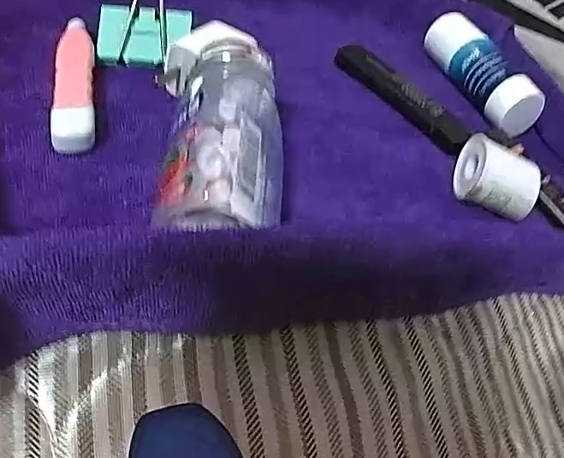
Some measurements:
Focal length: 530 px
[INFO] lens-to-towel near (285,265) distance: 14 cm
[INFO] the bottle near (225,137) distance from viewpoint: 15 cm
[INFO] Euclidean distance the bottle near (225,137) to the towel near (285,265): 4 cm
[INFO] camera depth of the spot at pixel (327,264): 15 cm
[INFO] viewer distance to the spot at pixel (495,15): 33 cm
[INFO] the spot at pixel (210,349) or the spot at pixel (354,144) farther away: the spot at pixel (354,144)
